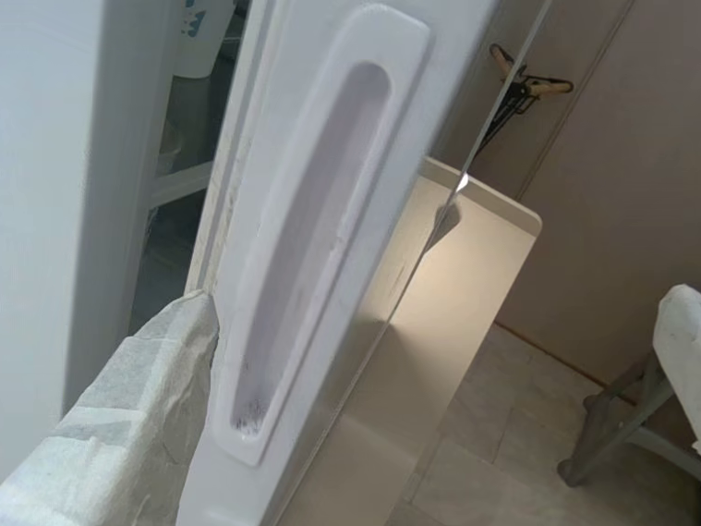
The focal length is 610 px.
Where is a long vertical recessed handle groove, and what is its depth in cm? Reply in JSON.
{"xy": [369, 72], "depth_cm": 13.6}
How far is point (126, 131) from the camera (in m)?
0.172
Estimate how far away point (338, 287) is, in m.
0.167
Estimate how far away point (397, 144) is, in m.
0.143
